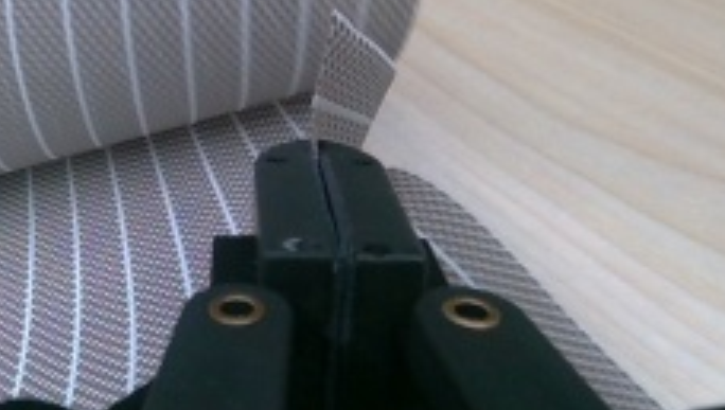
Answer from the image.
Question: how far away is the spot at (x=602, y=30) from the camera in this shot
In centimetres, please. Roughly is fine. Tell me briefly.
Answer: About 23 cm.

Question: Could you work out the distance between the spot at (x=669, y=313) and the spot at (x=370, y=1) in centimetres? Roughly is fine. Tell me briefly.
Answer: Around 11 cm, point to point.

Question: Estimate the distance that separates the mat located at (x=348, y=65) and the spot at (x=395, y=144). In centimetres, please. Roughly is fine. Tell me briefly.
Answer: About 6 cm apart.

